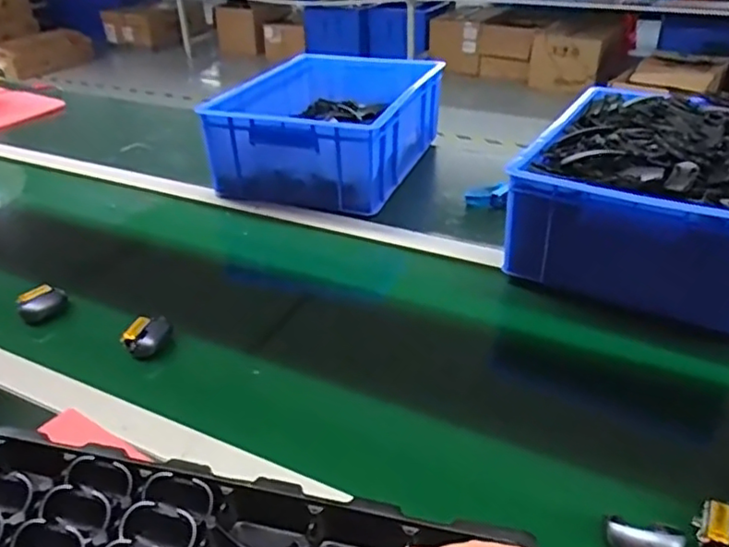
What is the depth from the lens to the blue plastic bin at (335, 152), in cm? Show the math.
Edges: (196, 113), (437, 125)
Real size across the view ≈ 41.0 cm
Apparent size = √((437 - 196)² + (125 - 113)²) = 241 px
Focal length ≈ 630 px
Distance = focal length × real size / apparent size = 630 × 41.0 / 241 = 107.2 cm
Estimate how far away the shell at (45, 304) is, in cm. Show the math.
Edges: (19, 315), (65, 293)
Real size across the view ≈ 6.2 cm
Apparent size = √((65 - 19)² + (315 - 293)²) = 51 px
Distance = focal length × real size / apparent size = 630 × 6.2 / 51 = 76.6 cm
